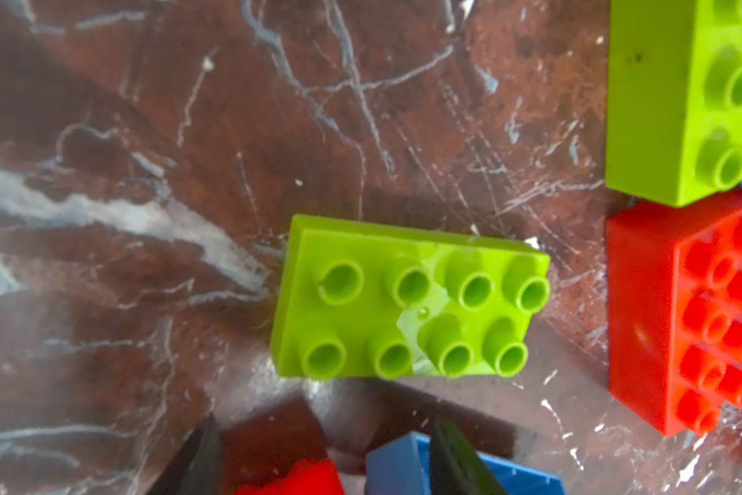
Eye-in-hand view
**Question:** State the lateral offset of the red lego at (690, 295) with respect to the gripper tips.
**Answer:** right 10cm

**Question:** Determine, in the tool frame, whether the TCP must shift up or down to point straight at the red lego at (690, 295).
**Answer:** up

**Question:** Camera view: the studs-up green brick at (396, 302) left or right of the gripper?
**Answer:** right

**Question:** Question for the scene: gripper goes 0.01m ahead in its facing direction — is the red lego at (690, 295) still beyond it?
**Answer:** yes

